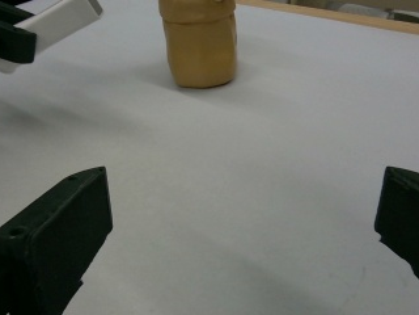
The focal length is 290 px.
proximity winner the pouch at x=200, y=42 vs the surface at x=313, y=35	the pouch at x=200, y=42
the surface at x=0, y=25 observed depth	18.8 centimeters
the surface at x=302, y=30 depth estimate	34.9 centimeters
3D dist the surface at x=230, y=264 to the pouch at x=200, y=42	17.7 centimeters
